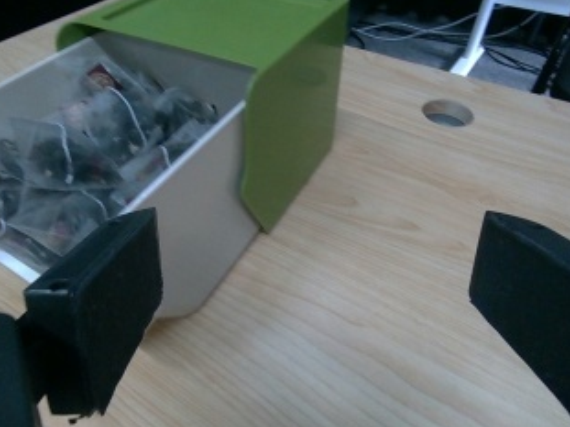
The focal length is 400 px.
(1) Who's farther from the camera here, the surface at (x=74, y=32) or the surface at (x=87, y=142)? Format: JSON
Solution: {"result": "surface at (x=74, y=32)"}
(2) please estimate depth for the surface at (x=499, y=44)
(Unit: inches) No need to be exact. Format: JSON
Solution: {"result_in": 72}
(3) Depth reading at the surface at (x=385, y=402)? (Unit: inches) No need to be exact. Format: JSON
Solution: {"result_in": 8}
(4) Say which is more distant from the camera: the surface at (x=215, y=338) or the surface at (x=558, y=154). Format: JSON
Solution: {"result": "surface at (x=558, y=154)"}
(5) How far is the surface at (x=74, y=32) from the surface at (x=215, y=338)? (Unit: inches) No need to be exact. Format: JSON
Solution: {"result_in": 8}
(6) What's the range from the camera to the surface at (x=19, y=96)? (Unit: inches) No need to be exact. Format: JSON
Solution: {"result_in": 9}
